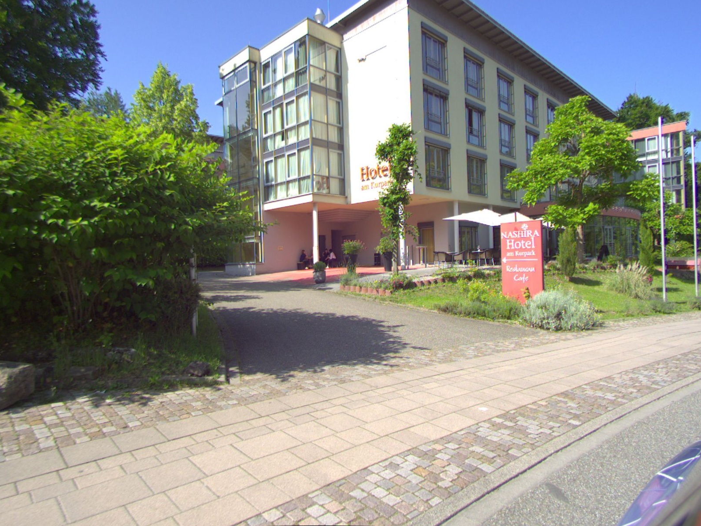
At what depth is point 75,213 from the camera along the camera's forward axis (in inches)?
184

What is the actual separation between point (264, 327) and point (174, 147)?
13.6ft

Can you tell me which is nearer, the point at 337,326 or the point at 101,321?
the point at 101,321

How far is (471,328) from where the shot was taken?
9.71 metres

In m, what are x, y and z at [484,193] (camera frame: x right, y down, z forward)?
(8.16, -4.08, 27.23)

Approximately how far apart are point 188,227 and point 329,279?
44.6 feet

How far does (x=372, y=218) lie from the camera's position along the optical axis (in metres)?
29.4

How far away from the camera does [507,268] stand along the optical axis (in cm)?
1251

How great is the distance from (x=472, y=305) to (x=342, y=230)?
20.6 metres

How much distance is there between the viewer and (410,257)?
89.9 ft

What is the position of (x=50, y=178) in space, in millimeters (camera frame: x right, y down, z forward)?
(-3252, -883, 4508)

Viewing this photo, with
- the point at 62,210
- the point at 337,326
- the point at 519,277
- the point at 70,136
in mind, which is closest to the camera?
the point at 62,210

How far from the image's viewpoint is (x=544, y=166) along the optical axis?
22.3 metres

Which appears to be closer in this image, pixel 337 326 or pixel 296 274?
pixel 337 326

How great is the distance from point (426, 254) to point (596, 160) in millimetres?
10126

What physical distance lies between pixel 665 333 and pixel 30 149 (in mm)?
11600

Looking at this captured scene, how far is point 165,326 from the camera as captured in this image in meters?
5.87

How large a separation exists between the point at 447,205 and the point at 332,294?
13.3 meters

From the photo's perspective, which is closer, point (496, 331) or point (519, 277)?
point (496, 331)

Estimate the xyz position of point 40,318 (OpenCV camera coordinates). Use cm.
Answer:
(-425, 73, 570)

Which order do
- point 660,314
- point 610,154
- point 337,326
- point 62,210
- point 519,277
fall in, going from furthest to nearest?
point 610,154 → point 660,314 → point 519,277 → point 337,326 → point 62,210

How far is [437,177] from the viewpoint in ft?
78.8

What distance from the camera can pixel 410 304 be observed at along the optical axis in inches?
499
